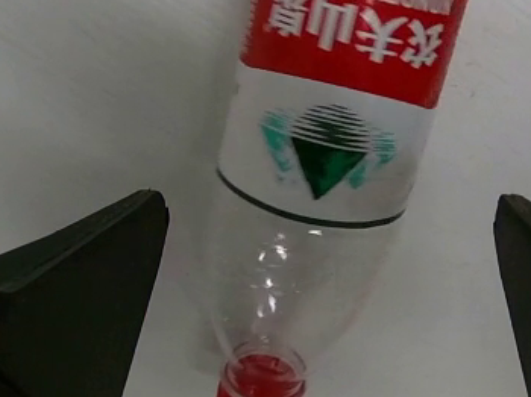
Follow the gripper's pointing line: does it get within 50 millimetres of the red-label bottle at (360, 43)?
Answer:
Yes.
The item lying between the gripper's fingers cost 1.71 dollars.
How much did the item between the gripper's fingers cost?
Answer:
It cost 1.71 dollars.
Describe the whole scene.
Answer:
A clear plastic bottle lies on a pale surface with its red cap toward the bottom of the photo. Its label is red and white, with white Chinese characters that appear upside down and a green mountain-like design. A dark gripper finger shows at each side of the view.
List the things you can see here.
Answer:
A clear plastic bottle with a red cap and a red and white label, a pale surface, and two dark gripper fingers.
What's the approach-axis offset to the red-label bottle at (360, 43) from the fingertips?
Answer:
Approximately 37 millimetres.
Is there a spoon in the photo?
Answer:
No, there isn't.
